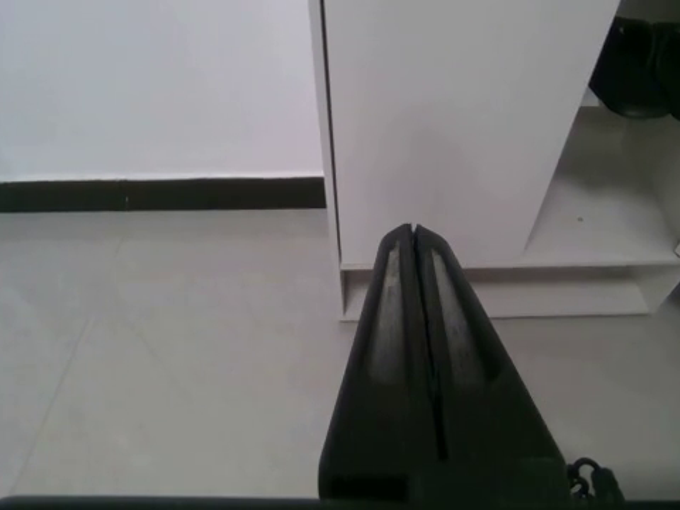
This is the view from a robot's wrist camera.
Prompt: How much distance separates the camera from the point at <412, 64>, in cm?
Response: 33.2 cm or so.

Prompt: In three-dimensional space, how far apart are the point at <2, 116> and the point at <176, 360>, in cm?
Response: The distance is about 38.8 cm.

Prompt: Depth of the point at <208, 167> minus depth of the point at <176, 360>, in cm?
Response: The point at <208, 167> is farther by 10.1 cm.

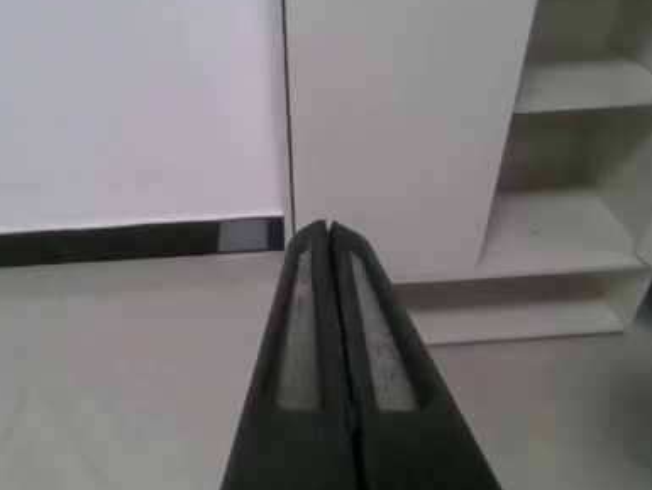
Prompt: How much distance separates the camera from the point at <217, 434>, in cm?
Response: 59.5 cm or so.

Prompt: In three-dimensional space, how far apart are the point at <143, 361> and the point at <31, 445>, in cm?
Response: The distance is about 15.3 cm.

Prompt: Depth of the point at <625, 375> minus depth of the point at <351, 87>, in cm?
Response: The point at <625, 375> is farther by 20.4 cm.

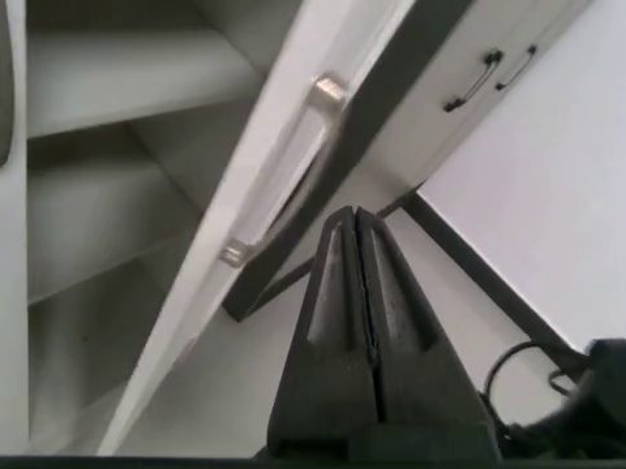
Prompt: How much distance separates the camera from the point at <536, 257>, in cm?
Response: 103.6 cm or so.

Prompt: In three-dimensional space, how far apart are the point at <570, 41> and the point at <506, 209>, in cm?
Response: The distance is about 38.3 cm.

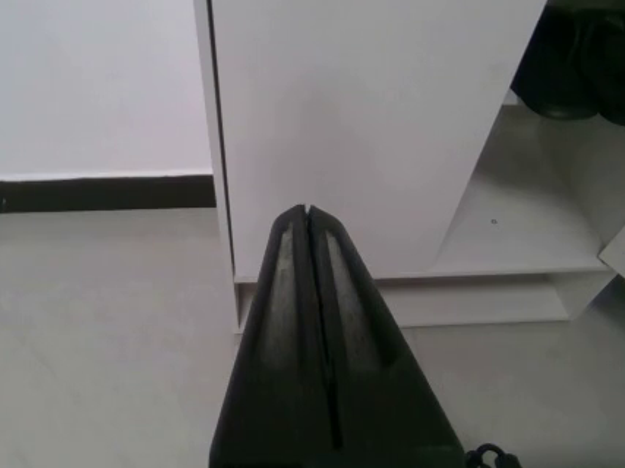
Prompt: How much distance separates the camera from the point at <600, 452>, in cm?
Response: 52.1 cm or so.

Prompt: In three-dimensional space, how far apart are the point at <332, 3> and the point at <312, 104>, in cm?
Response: The distance is about 6.7 cm.

